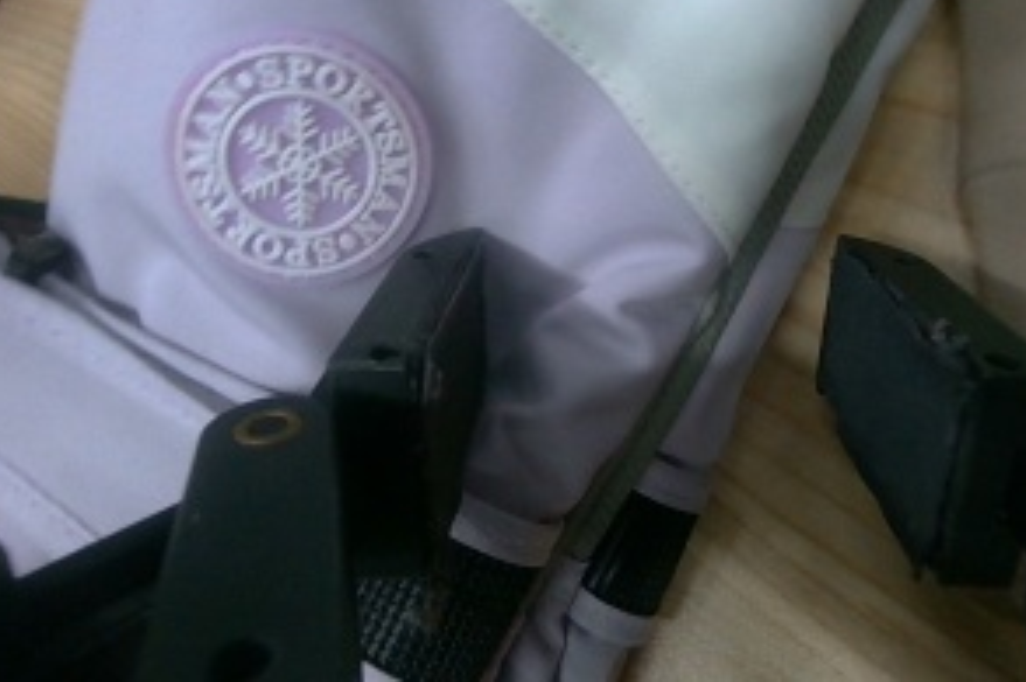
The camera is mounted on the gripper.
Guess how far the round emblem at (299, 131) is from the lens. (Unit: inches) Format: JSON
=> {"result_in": 3.7}
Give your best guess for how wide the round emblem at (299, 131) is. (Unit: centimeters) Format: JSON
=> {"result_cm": 3.1}
